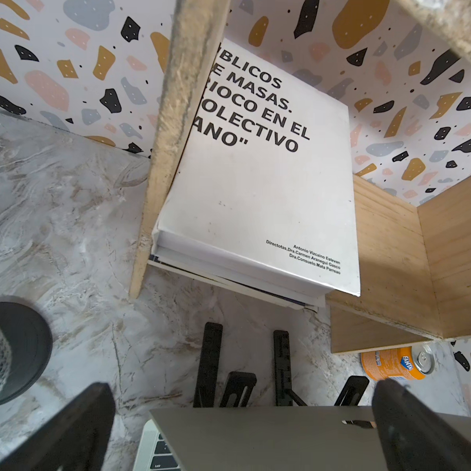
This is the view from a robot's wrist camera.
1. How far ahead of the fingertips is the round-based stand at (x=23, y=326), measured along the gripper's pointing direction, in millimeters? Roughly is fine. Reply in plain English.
Still 190 mm.
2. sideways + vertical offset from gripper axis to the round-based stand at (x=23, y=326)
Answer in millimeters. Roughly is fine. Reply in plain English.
The gripper should go 276 mm to the left and 144 mm down.
